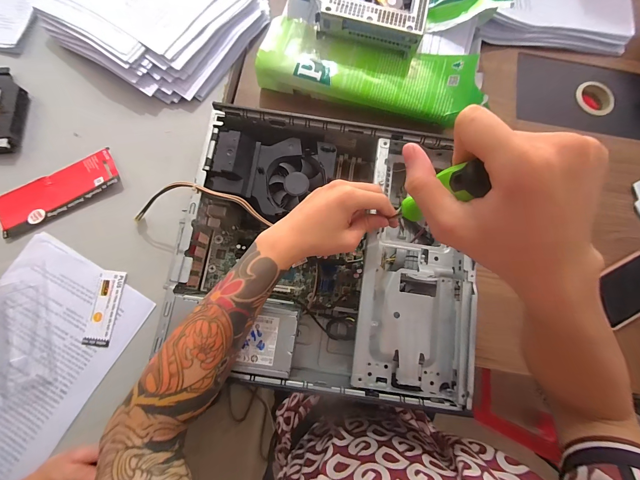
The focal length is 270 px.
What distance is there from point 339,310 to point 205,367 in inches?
8.14

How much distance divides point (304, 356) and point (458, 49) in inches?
21.36

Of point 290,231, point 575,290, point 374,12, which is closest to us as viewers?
point 575,290

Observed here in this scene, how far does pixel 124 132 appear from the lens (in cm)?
45.4

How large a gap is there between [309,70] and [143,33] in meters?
0.266

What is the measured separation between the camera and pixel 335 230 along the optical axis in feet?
0.901

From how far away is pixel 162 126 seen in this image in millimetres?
457

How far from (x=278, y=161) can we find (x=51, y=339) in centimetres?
41.2

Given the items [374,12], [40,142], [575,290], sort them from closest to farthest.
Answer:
[575,290] < [374,12] < [40,142]

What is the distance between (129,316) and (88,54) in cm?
42.8

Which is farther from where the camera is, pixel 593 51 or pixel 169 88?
pixel 593 51

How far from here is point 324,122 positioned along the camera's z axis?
1.199 feet

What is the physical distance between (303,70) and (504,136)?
0.376 meters

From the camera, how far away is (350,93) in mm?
429

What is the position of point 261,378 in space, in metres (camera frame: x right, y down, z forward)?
(-0.067, 0.159, 0.309)

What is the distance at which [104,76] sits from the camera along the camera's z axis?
1.531 ft

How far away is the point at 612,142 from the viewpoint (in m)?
0.475

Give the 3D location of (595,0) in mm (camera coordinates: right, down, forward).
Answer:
(530, -461, 521)

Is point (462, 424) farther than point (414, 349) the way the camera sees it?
Yes

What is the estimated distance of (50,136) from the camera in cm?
44.5

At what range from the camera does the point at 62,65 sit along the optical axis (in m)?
0.471

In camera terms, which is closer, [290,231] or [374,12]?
[290,231]

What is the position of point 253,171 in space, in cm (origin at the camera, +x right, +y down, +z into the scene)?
(-9.1, -9.4, 37.0)
